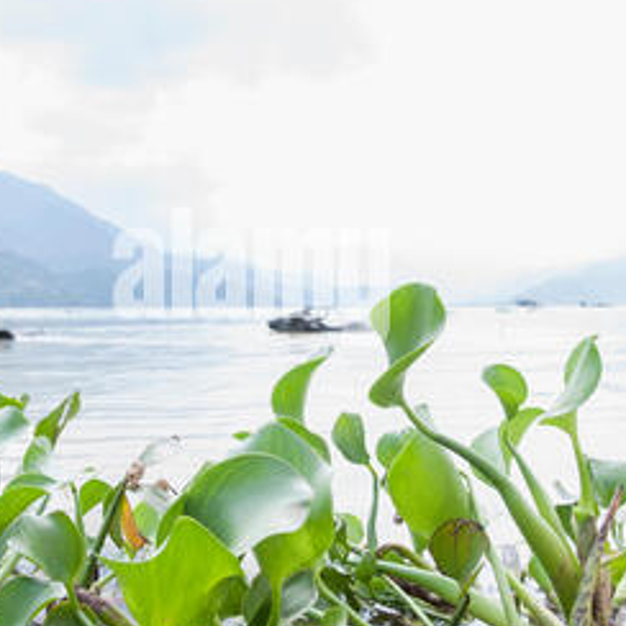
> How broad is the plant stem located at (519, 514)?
I'd estimate 14 mm.
